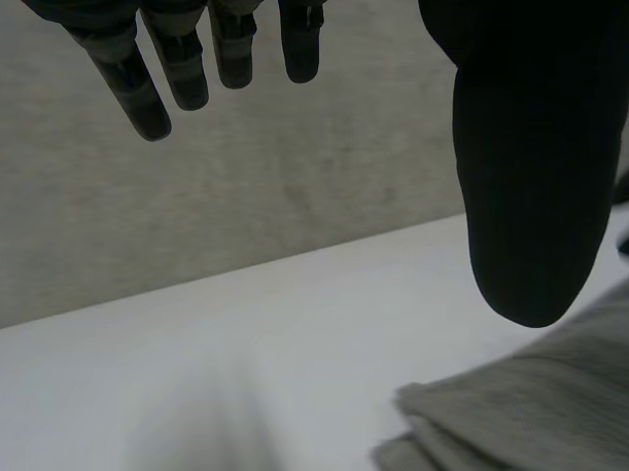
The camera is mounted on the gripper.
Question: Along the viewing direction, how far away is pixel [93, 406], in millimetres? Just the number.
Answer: 361

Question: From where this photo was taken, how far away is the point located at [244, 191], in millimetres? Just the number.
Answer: 679

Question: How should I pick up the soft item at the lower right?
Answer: Pinch a raised fold or edge of the fabric gently and lift slowly so it doesn't slip or drag.

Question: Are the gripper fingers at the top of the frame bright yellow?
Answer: No, they're black.

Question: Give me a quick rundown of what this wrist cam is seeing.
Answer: Dark gripper fingers reach in from the top over a plain white surface, with a flat greyish-beige area beyond it. A crumpled piece of grey cloth lies at the lower right. The background is fairly blurry.

